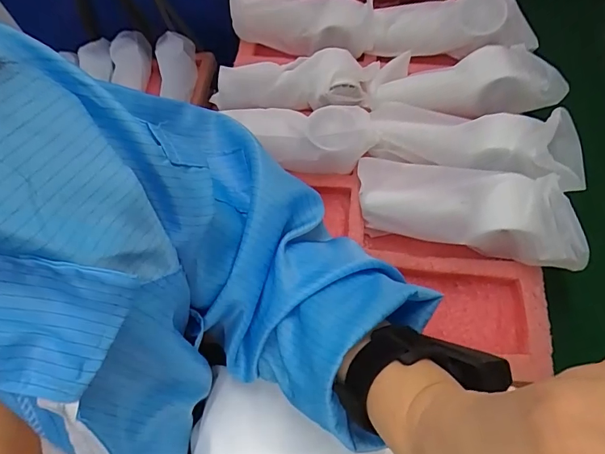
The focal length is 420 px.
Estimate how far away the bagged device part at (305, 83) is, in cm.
46.6
